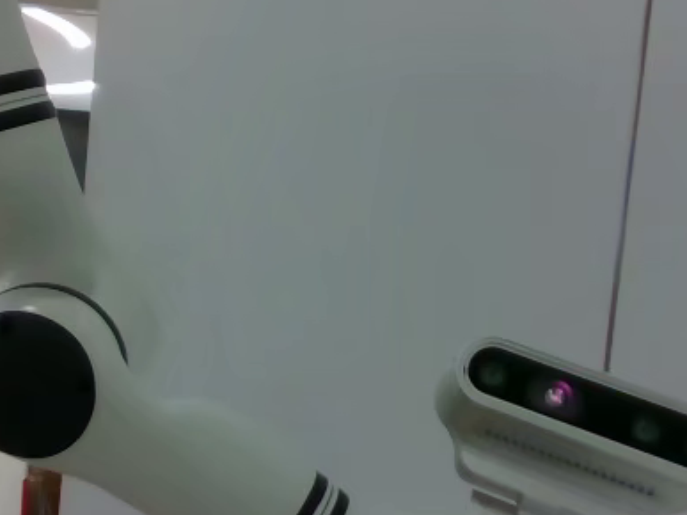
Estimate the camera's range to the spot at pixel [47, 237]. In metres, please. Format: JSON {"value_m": 0.42}
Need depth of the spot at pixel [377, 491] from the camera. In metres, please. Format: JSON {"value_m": 0.72}
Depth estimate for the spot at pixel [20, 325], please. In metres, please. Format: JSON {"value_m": 0.40}
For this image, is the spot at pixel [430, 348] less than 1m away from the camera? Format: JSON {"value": true}
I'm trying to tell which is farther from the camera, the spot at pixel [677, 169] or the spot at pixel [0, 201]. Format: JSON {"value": "spot at pixel [677, 169]"}
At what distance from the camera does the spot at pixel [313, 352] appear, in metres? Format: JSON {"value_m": 0.73}
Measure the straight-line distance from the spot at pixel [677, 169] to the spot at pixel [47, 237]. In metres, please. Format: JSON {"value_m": 0.45}
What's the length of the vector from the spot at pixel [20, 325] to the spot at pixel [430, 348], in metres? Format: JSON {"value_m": 0.37}
